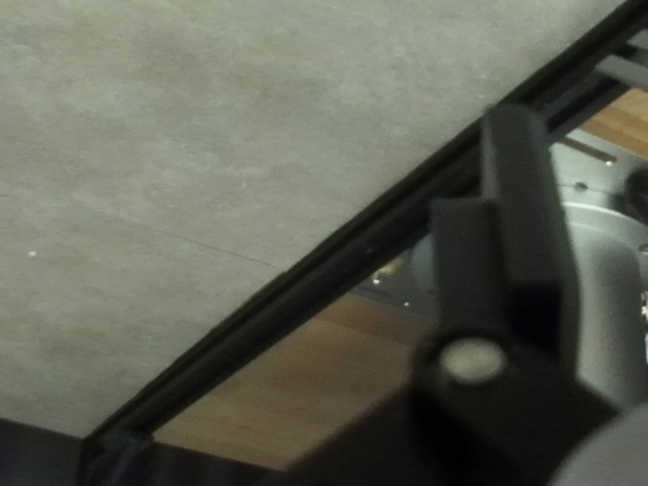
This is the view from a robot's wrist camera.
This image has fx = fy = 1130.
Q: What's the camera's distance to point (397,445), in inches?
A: Estimated at 4 in.
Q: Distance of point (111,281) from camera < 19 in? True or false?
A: false
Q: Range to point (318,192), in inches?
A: Somewhere near 21 in.
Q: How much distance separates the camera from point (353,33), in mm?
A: About 419 mm from the camera.
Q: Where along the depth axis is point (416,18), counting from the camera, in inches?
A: About 16 in.
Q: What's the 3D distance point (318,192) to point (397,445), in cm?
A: Best guess: 42 cm.
